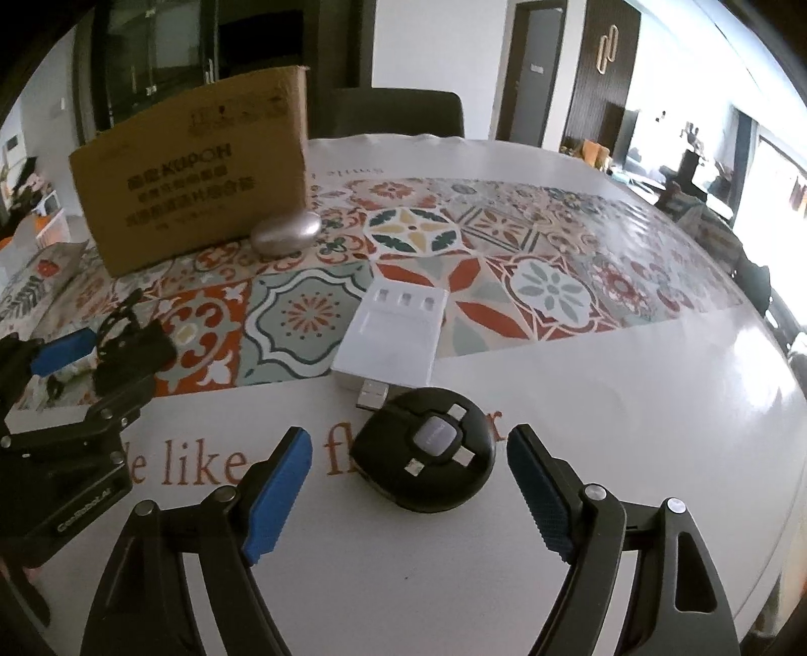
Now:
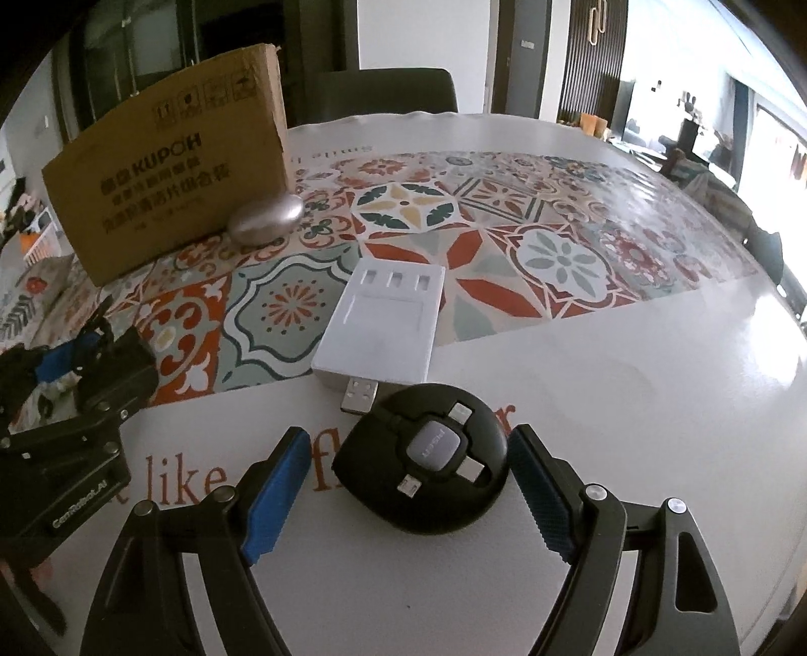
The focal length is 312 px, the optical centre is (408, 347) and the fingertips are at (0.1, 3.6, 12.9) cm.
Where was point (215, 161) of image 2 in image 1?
[242, 172]
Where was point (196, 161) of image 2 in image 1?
[224, 170]
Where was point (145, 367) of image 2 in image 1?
[166, 358]
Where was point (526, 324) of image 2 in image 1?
[515, 344]
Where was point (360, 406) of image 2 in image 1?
[373, 403]
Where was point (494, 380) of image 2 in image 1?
[485, 389]
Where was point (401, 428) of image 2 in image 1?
[409, 421]
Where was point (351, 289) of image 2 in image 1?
[365, 305]
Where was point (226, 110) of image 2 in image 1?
[257, 125]
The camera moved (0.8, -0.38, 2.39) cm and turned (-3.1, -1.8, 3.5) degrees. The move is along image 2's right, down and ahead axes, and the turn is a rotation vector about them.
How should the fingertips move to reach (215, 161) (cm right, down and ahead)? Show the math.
In image 1: (242, 172)
Lens distortion: too large to triangulate
Depth by eye ≈ 17.2 cm
Right of the camera ≈ -14.7 cm
Down from the camera ≈ -14.2 cm
From the fingertips = (right, down, depth) - fingertips = (-14.7, -14.2, 17.2) - (0.1, 3.6, 12.9) = (-14.8, -17.8, 4.3) cm
Between the fingers? no
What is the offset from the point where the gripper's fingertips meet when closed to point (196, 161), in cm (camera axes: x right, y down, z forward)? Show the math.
In image 1: (224, 170)
Lens distortion: too large to triangulate
Depth by eye ≈ 16.4 cm
Right of the camera ≈ -16.1 cm
Down from the camera ≈ -14.2 cm
From the fingertips = (right, down, depth) - fingertips = (-16.1, -14.2, 16.4) - (0.1, 3.6, 12.9) = (-16.2, -17.8, 3.5) cm
Between the fingers? no
